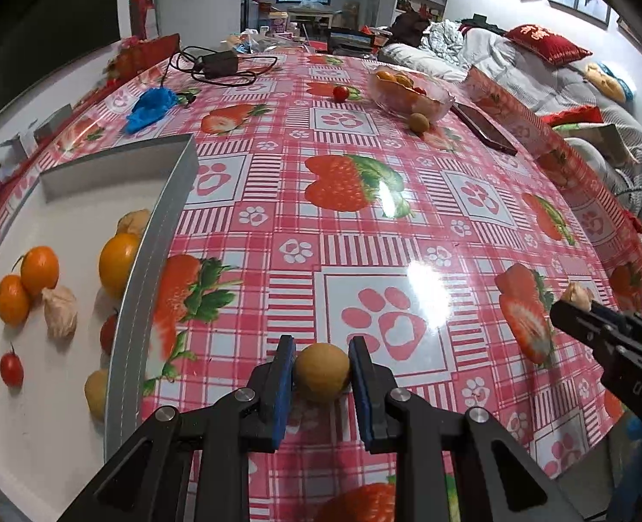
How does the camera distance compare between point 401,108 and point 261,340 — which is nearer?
point 261,340

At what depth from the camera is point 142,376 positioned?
0.333 feet

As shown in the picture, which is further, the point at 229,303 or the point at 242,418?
the point at 229,303

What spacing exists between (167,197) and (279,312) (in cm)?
9.9

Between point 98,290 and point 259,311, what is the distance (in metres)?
0.112

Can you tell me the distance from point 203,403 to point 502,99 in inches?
28.15

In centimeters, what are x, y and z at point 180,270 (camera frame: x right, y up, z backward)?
(-8.5, -0.5, -14.4)

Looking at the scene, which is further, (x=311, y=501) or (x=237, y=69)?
(x=237, y=69)

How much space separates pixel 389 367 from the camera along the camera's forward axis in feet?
0.405

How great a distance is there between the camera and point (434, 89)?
32.0 centimetres

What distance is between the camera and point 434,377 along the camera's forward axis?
0.395ft

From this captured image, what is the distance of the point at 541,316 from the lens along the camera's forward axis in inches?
5.86

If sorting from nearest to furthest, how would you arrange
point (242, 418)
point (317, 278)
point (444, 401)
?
point (242, 418) → point (444, 401) → point (317, 278)

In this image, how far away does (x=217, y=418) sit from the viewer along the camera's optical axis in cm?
6.0

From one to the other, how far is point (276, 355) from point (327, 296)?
0.181 feet

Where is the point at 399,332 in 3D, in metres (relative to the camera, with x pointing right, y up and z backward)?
(0.042, -0.038, -0.135)

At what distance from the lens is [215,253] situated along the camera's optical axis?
15.4cm

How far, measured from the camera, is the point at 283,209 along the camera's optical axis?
180mm

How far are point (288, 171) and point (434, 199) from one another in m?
0.124

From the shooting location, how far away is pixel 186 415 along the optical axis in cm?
6.4

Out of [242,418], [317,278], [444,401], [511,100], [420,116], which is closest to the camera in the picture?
[242,418]

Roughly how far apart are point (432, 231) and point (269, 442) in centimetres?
17.4

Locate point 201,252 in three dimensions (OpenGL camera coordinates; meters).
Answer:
(-0.074, 0.006, -0.153)
